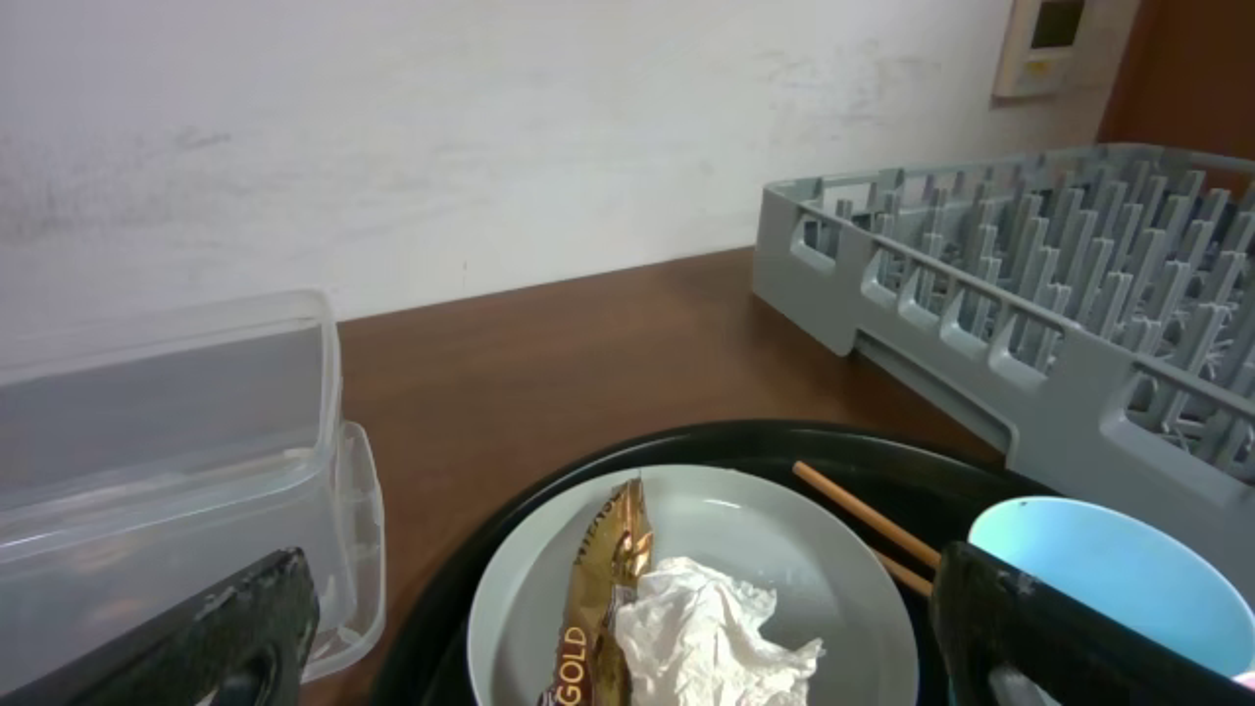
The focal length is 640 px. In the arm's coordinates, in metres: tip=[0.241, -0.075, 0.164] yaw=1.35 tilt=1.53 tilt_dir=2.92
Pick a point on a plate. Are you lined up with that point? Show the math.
Plate: at (765, 518)
Spot straight below the gripper: below the picture
Error right in the picture ~ 0.070 m
Error up in the picture ~ 0.187 m
Picture right, in the arm's axes = (cos(yaw), sin(yaw)) = (cos(1.35), sin(1.35)) = (0.219, 0.976)
Picture up, in the arm's axes = (-sin(yaw), cos(yaw)) = (-0.976, 0.219)
Move = error right * picture right + error up * picture up = 0.070 * (0.219, 0.976) + 0.187 * (-0.976, 0.219) = (-0.167, 0.109) m
New position = tip + move = (0.241, -0.075) + (-0.167, 0.109) = (0.074, 0.034) m
Distance to move = sqrt((-0.167)**2 + 0.109**2) = 0.199 m
Lined up (within 0.02 m)? 0.199 >= 0.02, so no
